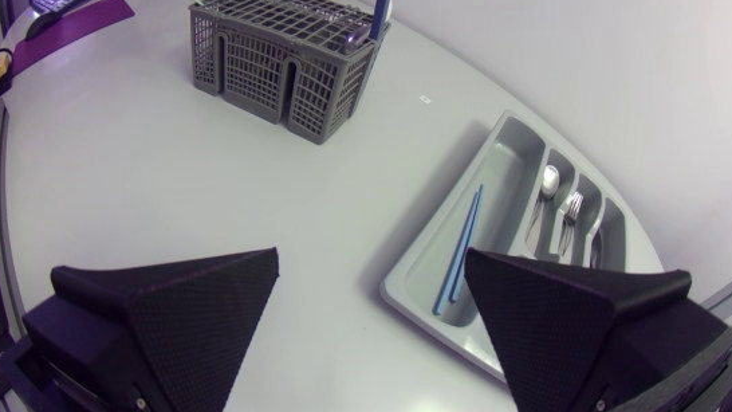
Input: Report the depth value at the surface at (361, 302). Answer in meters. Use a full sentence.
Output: The scene depth at the surface at (361, 302) is 0.258 meters.
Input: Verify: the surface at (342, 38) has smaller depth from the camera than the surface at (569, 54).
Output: yes
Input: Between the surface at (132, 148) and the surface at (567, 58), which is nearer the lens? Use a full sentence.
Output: Of the two, the surface at (567, 58) and the surface at (132, 148), the one nearest the camera is the surface at (132, 148).
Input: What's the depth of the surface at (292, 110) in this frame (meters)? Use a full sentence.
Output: The surface at (292, 110) has a depth from the camera of 0.319 meters.
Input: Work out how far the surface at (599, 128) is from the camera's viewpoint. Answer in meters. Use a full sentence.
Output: The distance between the camera and the surface at (599, 128) comes out to 0.517 meters.
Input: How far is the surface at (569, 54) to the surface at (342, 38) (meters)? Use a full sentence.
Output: The 3D distance between the surface at (569, 54) and the surface at (342, 38) comes to 0.518 meters.
